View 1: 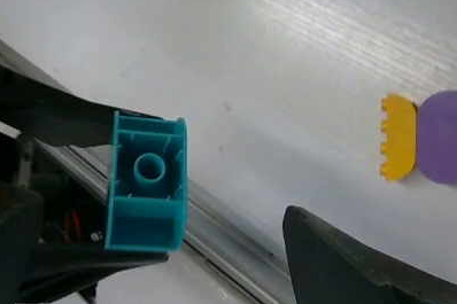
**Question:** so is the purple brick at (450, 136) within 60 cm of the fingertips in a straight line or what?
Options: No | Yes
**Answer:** Yes

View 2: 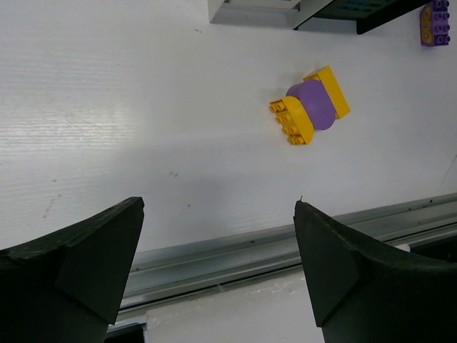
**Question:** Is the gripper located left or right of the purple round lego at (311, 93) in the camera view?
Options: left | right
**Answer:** left

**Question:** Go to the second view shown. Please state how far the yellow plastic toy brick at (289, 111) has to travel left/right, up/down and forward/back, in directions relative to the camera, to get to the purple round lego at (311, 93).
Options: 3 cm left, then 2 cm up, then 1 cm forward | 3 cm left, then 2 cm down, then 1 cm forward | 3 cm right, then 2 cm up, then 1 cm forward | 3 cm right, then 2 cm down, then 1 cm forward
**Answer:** 3 cm right, then 2 cm up, then 1 cm forward

